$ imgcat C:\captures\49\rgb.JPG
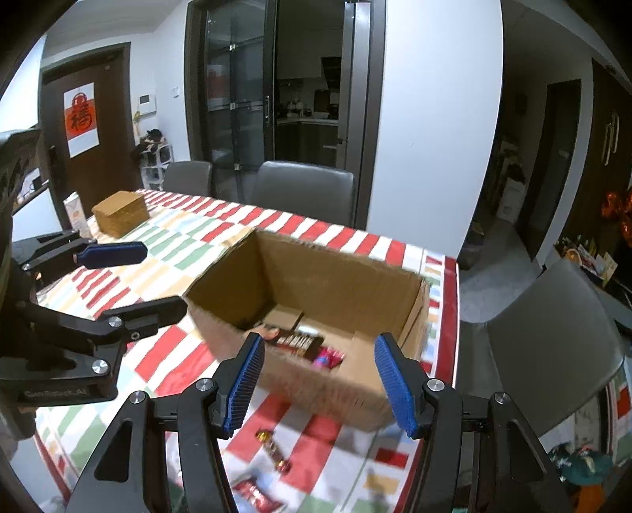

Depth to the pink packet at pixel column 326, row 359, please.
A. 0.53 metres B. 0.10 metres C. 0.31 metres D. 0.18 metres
C
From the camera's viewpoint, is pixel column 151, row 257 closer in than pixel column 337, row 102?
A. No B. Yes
B
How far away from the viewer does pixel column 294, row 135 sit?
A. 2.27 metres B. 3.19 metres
B
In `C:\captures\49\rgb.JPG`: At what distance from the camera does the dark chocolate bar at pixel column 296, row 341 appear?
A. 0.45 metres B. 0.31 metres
B
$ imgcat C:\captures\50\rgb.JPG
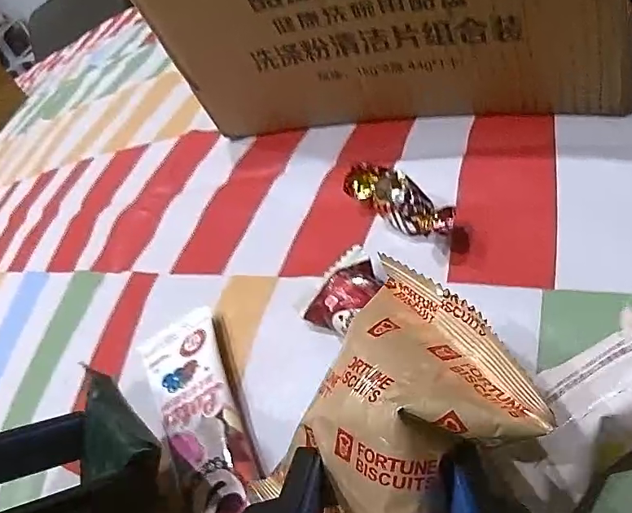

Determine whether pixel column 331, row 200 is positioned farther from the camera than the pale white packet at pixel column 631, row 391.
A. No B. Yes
B
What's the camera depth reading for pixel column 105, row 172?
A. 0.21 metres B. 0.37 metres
B
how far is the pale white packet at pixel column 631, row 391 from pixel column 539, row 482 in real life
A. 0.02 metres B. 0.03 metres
B
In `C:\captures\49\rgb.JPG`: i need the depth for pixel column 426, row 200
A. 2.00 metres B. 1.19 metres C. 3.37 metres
B
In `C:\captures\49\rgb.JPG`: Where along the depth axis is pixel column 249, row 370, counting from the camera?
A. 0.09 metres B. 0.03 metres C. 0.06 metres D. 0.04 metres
A
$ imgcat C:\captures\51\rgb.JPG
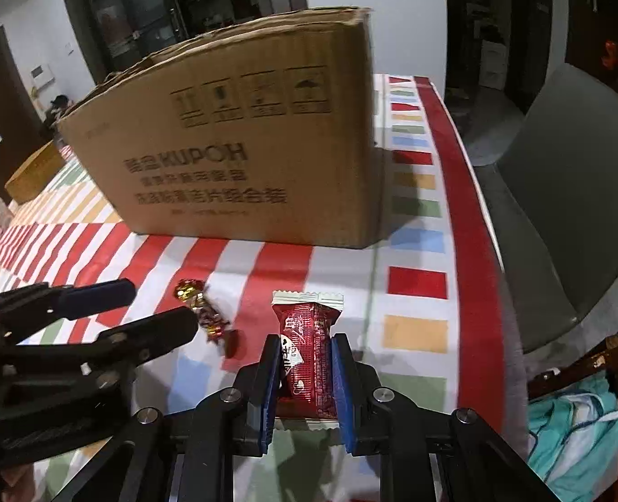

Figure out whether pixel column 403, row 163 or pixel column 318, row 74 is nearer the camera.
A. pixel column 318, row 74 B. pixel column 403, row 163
A
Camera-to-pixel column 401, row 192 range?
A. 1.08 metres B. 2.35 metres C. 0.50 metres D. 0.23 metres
D
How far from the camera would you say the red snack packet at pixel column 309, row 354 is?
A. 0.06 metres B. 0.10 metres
B
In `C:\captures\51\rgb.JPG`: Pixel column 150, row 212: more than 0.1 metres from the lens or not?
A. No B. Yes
B
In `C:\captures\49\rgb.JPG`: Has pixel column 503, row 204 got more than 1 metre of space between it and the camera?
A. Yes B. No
A
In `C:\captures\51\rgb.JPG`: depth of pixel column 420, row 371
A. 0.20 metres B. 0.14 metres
B
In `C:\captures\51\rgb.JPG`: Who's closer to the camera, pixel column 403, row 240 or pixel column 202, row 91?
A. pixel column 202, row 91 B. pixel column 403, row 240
A
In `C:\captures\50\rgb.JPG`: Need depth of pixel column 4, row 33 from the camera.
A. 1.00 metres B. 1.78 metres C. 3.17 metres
B
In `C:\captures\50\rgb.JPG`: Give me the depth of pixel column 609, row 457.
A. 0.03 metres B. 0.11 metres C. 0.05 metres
B
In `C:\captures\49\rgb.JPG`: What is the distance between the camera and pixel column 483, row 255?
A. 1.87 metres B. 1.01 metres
A
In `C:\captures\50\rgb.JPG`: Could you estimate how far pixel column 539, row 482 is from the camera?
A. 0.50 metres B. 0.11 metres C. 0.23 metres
B
